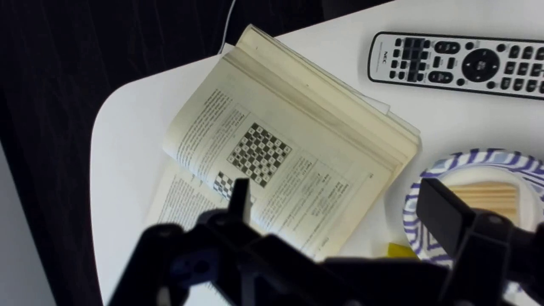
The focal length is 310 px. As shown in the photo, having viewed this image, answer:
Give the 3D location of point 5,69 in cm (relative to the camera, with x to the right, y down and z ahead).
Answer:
(-152.8, -48.3, 177.3)

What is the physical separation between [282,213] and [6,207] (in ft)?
6.998

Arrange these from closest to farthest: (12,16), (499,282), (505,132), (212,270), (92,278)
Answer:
1. (499,282)
2. (212,270)
3. (505,132)
4. (12,16)
5. (92,278)

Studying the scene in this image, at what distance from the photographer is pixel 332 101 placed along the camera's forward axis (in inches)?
14.12

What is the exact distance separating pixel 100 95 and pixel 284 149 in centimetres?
151.6

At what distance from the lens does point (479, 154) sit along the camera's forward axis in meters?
0.303

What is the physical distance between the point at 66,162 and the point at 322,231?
74.41 inches

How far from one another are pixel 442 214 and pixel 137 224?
522 millimetres

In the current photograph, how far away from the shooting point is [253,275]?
0.093 m

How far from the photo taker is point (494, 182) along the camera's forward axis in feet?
1.060

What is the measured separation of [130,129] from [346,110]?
33.9 cm

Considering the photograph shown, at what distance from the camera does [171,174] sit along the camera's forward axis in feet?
1.440

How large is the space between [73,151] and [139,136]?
1.526 m

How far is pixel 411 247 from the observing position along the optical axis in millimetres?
376

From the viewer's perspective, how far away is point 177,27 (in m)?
1.293

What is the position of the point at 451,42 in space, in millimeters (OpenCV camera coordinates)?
(169, -107, 298)

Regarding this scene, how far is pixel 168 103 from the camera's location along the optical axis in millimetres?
454

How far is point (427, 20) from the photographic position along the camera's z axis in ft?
1.021

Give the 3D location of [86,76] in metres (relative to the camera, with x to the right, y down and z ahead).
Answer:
(-0.938, -0.391, 1.557)

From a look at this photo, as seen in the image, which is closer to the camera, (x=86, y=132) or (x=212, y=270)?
(x=212, y=270)

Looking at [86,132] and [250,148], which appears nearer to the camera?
[250,148]

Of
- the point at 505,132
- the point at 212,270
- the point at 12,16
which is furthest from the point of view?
the point at 12,16

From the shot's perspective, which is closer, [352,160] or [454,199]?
[454,199]
